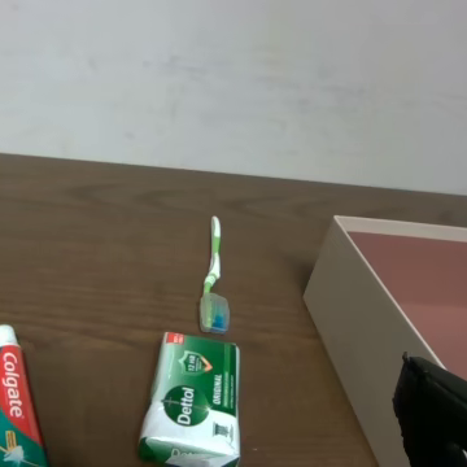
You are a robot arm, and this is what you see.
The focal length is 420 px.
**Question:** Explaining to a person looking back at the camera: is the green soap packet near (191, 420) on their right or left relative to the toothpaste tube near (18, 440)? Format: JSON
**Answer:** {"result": "left"}

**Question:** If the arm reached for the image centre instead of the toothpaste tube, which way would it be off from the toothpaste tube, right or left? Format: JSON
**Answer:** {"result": "right"}

